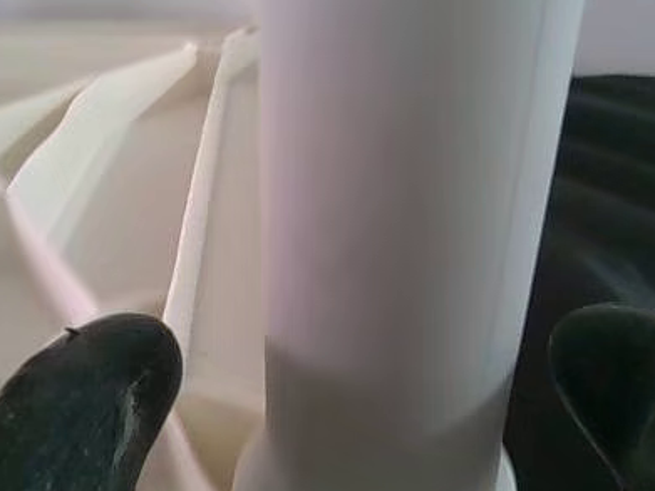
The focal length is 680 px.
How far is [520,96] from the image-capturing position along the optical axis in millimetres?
69

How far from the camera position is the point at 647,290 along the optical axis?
267 millimetres

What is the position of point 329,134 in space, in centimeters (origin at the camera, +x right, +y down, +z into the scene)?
(0.0, -1.1, 7.0)

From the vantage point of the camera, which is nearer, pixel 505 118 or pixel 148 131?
pixel 505 118

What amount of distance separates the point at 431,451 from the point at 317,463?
15 mm

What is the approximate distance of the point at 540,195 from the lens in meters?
0.080

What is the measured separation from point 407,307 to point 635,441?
31 mm

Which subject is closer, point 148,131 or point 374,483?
point 374,483

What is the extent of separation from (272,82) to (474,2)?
0.022 metres

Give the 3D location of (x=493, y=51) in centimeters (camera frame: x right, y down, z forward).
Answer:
(1.6, -1.9, 6.6)

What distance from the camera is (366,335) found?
0.077 m

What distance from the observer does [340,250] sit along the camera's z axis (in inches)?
2.90

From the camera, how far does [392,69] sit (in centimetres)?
6.5

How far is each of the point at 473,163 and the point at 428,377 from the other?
26mm

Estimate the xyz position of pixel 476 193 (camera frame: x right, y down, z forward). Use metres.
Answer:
(0.015, -0.005, 0.071)

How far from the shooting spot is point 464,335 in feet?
0.260

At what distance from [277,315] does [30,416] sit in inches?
1.19

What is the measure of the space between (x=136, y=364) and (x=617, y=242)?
0.881ft

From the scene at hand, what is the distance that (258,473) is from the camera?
9.5cm

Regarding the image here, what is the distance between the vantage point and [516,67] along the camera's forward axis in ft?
0.223
